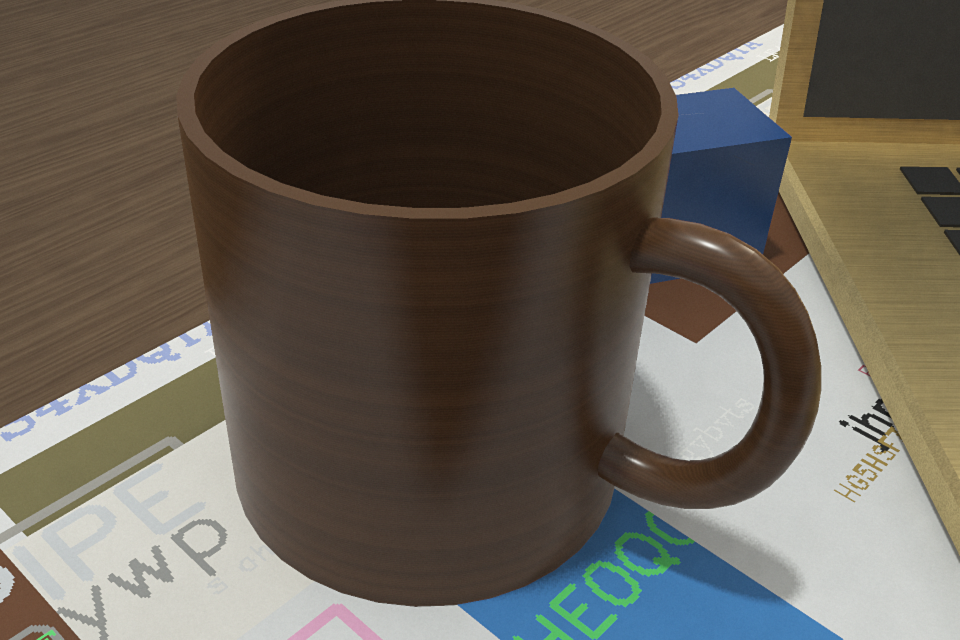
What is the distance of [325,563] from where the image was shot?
210mm

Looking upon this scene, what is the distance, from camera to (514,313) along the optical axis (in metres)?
0.169

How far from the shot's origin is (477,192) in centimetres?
25.1

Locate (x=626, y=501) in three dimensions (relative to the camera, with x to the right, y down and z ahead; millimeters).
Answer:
(34, 42, 237)

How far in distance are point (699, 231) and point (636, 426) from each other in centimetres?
9.1

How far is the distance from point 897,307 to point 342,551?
16.6cm

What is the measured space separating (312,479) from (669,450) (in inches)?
3.74

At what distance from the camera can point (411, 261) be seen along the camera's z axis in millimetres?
159

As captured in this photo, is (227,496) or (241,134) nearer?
(241,134)

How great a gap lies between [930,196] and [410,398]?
0.222 m

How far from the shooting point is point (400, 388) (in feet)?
0.576

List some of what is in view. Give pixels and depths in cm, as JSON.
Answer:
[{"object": "mug", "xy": [454, 328], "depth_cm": 16.8}]

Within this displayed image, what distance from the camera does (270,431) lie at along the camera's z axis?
0.196 metres

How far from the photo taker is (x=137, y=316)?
1.506m

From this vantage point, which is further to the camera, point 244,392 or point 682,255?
point 244,392

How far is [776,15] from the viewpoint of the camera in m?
2.524

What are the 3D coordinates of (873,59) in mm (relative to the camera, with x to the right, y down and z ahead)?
(130, -86, 341)

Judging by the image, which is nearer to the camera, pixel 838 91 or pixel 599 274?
pixel 599 274
